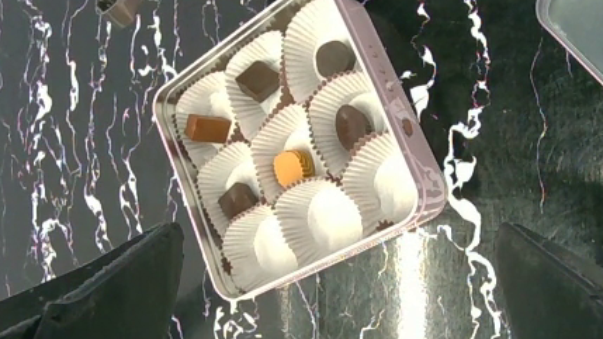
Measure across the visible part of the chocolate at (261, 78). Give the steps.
Real size: about 3.0 cm
Opposite edges: (246, 94), (272, 68)
Apparent size = sqrt((272 - 246)^2 + (94 - 68)^2) = 37 px
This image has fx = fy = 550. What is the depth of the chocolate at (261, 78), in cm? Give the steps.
Distance from the camera = focal length * real size / apparent size = 550 * 3.0 / 37 = 44.6 cm
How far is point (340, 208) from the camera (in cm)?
40.5
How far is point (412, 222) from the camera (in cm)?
37.1
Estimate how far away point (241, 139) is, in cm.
43.6
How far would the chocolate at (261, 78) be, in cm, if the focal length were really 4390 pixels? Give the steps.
Distance from the camera = focal length * real size / apparent size = 4390 * 3.0 / 37 = 355.9 cm
